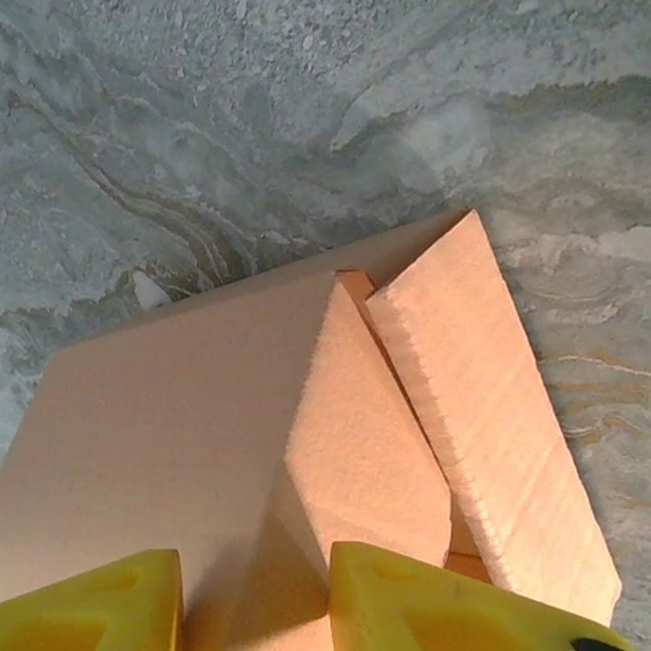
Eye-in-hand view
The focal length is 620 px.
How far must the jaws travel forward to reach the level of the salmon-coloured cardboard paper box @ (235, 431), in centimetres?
approx. 3.0 cm
